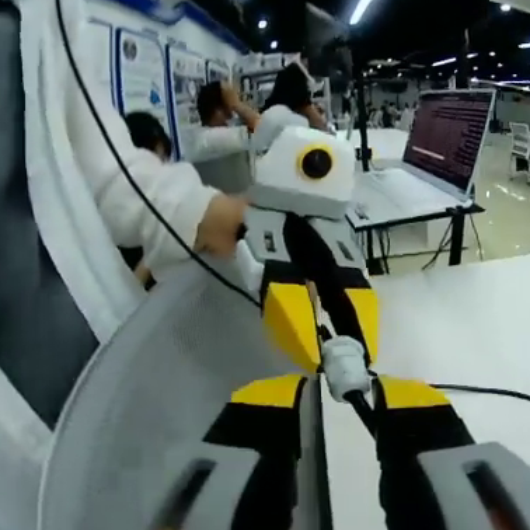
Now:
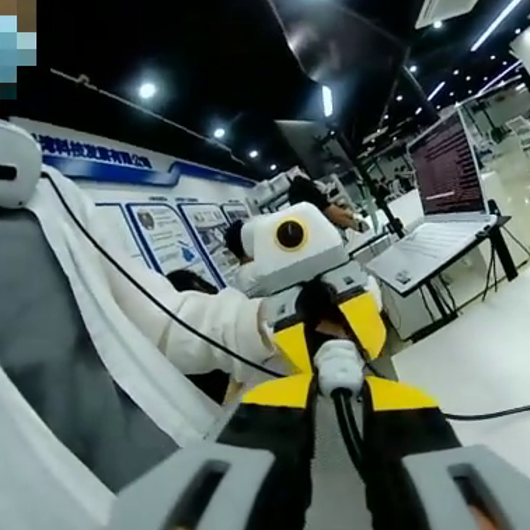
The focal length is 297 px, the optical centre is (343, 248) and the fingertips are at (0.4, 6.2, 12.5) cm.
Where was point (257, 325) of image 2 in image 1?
[202, 217]
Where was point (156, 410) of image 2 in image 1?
[78, 283]
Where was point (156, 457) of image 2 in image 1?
[71, 347]
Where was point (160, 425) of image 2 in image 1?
[79, 304]
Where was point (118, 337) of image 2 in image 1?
[58, 181]
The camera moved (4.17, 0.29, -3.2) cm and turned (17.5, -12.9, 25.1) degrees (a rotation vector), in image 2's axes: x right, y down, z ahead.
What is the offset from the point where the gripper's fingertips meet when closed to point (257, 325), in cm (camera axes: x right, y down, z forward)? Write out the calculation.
In image 1: (202, 217)
Lens distortion: too large to triangulate
Depth by eye: about 32.6 cm
Right of the camera: about -10.0 cm
Down from the camera: about 8.9 cm
Offset = (right, down, depth) - fingertips = (-10.0, 8.9, 32.6) - (0.4, 6.2, 12.5) = (-10.4, 2.7, 20.1) cm
Between the fingers? no
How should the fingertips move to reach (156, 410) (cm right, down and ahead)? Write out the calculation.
In image 1: (78, 283)
Lens distortion: too large to triangulate
Depth by eye: about 20.4 cm
Right of the camera: about -17.4 cm
Down from the camera: about 15.0 cm
Offset = (right, down, depth) - fingertips = (-17.4, 15.0, 20.4) - (0.4, 6.2, 12.5) = (-17.8, 8.8, 7.9) cm
Between the fingers? no
